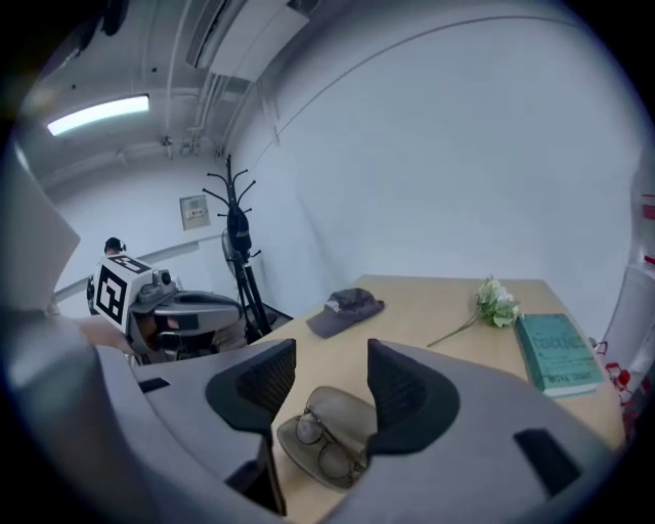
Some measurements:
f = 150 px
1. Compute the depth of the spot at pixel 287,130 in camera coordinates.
It's about 1296 millimeters away.
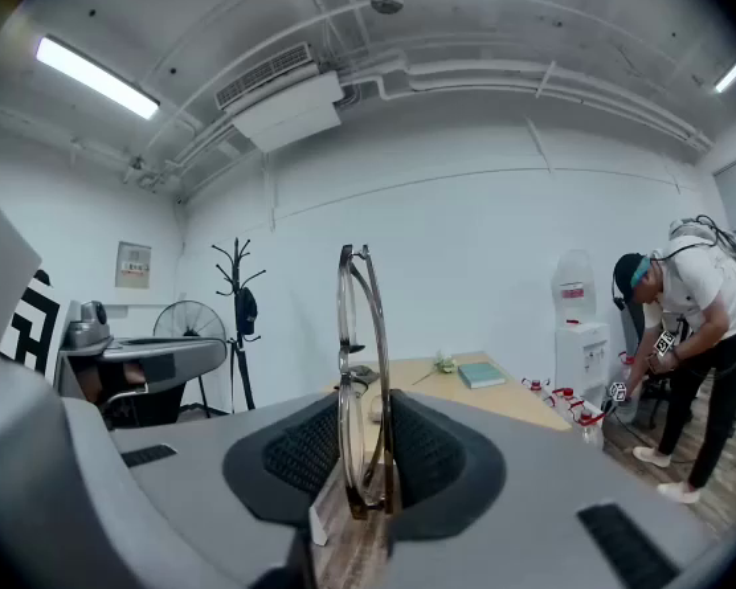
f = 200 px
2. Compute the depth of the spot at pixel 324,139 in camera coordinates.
It's about 2025 millimeters away.
